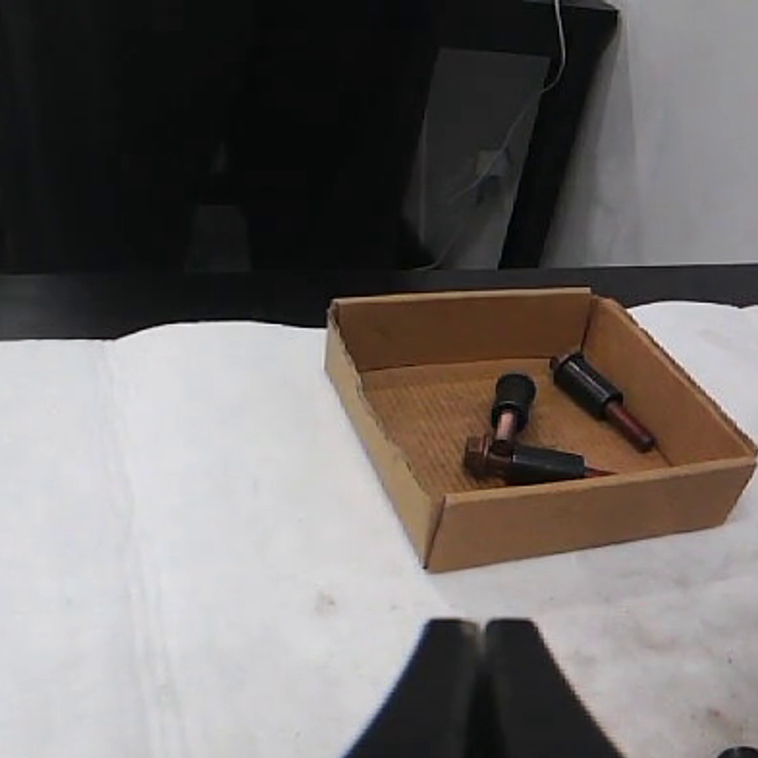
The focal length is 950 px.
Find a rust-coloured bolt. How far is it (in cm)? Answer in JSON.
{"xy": [587, 386], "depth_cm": 49.4}
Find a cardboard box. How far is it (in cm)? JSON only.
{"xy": [415, 365], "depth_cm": 50.2}
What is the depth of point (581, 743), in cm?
8.6
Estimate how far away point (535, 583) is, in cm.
38.9
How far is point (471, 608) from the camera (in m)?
0.371
